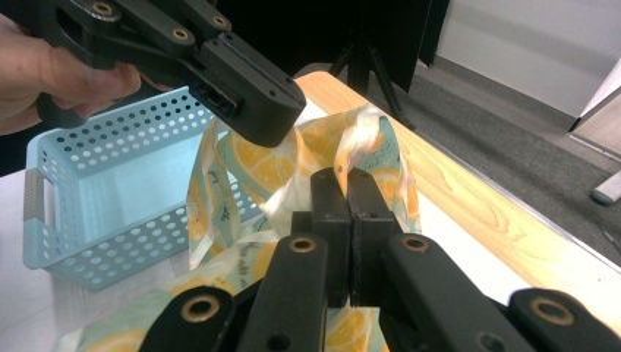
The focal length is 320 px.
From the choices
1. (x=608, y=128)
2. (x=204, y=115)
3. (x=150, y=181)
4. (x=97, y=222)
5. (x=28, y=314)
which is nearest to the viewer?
(x=28, y=314)

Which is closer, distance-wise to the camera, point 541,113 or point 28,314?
point 28,314

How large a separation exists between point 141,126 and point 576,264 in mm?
571

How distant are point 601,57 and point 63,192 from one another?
65.33 inches

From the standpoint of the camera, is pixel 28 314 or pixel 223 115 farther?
pixel 28 314

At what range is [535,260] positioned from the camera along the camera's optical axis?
1.175 ft

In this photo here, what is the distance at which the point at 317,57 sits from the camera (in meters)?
1.455

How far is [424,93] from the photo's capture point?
5.372 feet

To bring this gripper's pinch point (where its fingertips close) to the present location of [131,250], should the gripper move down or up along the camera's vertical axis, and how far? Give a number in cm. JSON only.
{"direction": "down", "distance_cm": 6.9}

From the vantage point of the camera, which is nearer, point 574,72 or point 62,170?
point 62,170

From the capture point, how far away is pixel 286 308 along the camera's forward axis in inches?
2.03

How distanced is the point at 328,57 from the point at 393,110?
1.283 ft

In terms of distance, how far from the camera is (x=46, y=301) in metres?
0.336

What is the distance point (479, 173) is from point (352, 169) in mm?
1310

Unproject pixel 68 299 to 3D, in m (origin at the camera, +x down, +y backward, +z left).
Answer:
(0.132, -0.336, 0.257)

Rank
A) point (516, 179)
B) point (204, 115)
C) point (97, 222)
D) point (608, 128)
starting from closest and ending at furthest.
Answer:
point (97, 222) < point (204, 115) < point (516, 179) < point (608, 128)

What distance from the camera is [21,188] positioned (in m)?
0.447

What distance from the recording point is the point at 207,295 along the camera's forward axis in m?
0.058

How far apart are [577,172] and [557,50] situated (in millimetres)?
497

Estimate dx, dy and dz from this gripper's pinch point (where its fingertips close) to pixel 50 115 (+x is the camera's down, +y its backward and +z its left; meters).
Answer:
(-0.039, -0.057, 0.148)

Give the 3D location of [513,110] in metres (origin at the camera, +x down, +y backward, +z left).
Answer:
(-0.304, -1.487, -0.955)

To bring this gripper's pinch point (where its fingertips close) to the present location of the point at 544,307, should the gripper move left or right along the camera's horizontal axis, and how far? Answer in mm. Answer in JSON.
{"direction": "right", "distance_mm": 32}

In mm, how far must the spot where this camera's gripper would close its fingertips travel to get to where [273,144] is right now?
32

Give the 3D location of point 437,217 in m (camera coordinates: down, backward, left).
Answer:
(0.050, -0.376, -0.150)

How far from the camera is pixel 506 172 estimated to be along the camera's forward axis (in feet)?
4.086

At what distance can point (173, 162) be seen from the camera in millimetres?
465

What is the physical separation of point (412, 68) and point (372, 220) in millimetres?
1441
